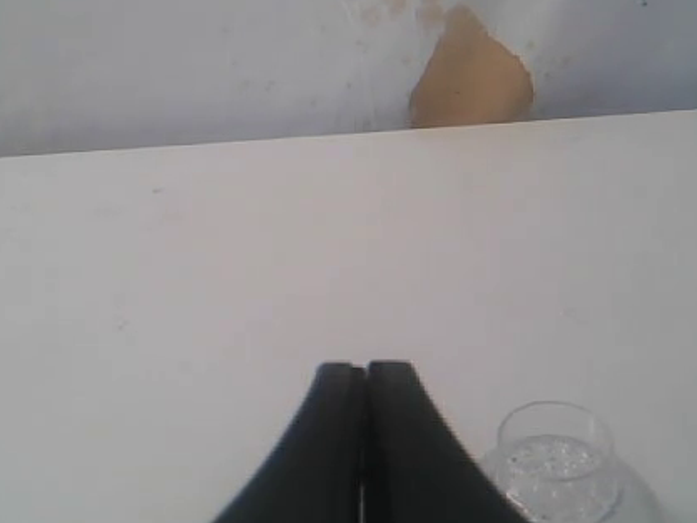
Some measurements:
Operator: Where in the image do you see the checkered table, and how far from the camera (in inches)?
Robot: I don't see the checkered table anywhere in the frame.
